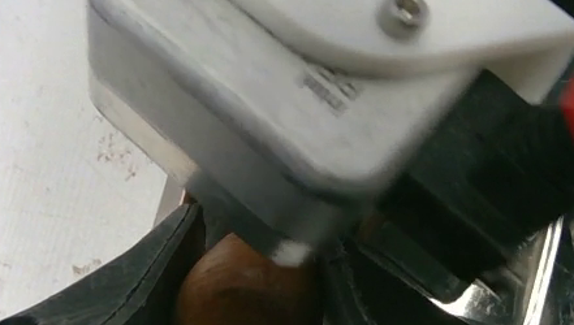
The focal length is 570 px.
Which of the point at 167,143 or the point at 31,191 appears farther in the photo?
the point at 31,191

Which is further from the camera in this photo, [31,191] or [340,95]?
[31,191]

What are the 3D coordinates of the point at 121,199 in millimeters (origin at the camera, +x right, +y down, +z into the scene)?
(-86, 19, 291)

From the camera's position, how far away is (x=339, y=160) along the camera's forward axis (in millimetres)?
60

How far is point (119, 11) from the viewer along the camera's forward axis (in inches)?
2.47

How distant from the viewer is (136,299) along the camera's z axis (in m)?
0.087

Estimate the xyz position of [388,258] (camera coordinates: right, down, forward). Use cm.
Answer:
(2.1, 2.0, 11.5)

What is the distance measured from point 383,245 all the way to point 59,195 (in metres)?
0.224

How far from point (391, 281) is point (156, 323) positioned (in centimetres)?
4.0

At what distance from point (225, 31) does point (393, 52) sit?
0.019 metres

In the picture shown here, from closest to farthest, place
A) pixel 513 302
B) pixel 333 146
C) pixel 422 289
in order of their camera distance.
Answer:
pixel 333 146 < pixel 422 289 < pixel 513 302

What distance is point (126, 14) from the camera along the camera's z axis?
0.063m

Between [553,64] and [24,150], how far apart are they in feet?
0.919

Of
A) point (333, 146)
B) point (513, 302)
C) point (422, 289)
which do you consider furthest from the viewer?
point (513, 302)

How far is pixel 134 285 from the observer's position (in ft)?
0.302

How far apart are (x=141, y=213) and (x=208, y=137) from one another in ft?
0.772

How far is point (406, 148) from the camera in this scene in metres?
0.063

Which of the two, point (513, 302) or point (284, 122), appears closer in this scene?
point (284, 122)

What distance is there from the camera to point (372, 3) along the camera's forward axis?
64 mm

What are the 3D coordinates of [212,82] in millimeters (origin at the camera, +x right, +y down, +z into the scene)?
(-8, -9, 61)

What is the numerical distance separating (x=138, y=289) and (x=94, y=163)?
0.217 m

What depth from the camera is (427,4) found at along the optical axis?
0.066 meters

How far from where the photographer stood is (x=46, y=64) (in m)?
0.296
